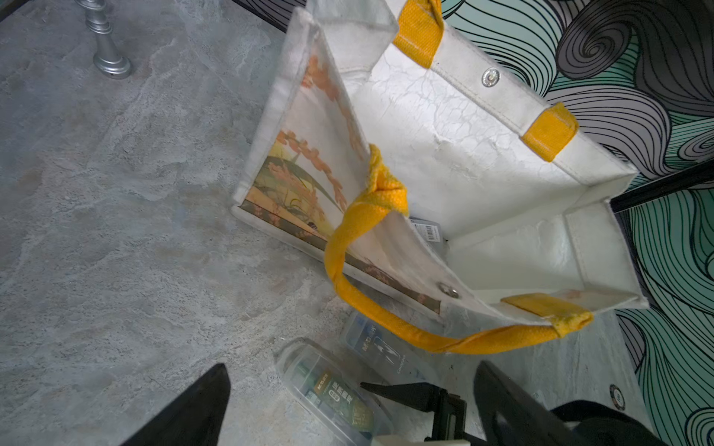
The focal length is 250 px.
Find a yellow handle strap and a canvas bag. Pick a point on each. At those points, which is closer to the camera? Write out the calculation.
Yellow handle strap: at (383, 199), depth ≈ 11.7 cm
Canvas bag: at (502, 172), depth ≈ 25.5 cm
Depths: 11.7 < 25.5
Answer: yellow handle strap
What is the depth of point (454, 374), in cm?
34.0
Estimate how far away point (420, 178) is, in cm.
30.0
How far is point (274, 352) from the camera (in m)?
0.26
